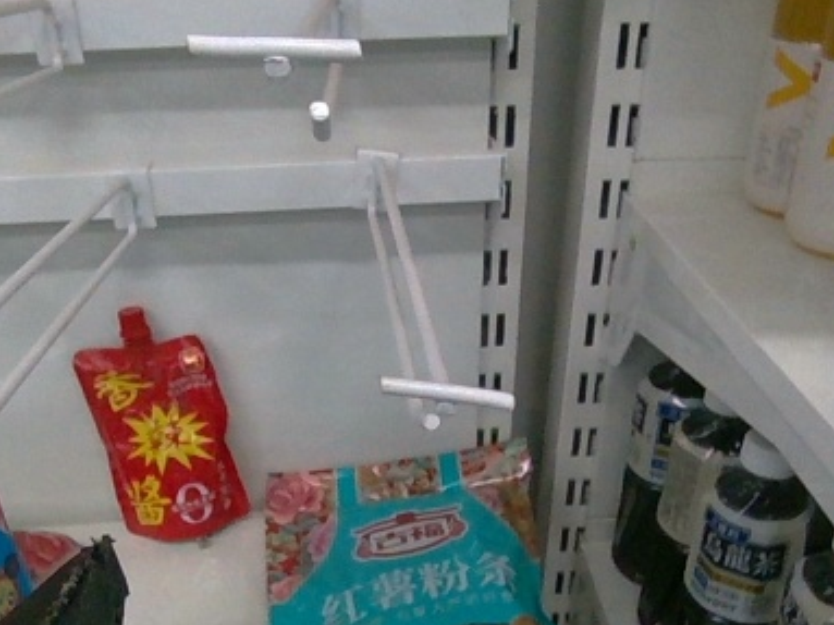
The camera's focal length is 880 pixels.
Q: Is the red pouch less or more of a hazard to an arm working on the right side of the view than to one on the left?
[a] less
[b] more
A: [a]
Q: Which side edge of the image, left or right, would the red pouch reach if pushed sideways along the longest route out?
[a] right
[b] left
A: [a]
